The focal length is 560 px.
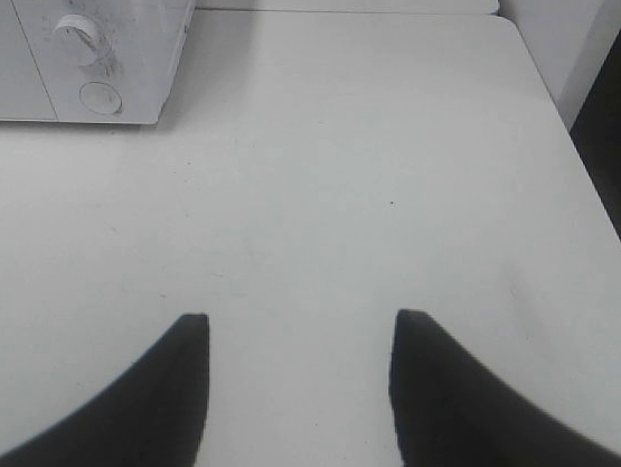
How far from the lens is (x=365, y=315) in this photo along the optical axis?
41.8 cm

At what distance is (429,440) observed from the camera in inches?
3.97

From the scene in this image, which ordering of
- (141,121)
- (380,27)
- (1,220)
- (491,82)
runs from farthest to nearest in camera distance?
1. (380,27)
2. (491,82)
3. (141,121)
4. (1,220)

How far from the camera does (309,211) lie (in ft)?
1.579

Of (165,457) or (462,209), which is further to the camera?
(462,209)

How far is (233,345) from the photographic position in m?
0.399

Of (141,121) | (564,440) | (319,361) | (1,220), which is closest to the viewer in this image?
(564,440)

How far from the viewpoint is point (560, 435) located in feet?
0.248

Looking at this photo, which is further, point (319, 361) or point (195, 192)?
point (195, 192)

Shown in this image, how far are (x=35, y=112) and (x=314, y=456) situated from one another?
393 millimetres

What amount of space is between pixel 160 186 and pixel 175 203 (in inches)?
1.00

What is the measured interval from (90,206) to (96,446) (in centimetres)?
44.1

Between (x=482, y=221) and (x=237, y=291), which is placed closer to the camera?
(x=237, y=291)

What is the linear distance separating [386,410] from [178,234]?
21.4cm

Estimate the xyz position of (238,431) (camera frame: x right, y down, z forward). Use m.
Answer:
(-0.045, 0.125, 0.361)

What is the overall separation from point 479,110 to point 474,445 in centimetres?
54.8

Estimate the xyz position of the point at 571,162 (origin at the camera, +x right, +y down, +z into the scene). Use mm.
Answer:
(247, -67, 536)

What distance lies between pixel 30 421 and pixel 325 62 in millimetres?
454

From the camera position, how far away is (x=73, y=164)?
51.0cm

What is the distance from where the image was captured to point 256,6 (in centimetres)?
70.0

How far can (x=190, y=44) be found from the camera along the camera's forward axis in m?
0.638

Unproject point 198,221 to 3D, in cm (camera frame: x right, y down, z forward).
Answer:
(-9.4, -1.0, 47.0)

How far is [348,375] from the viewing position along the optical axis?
38.7cm
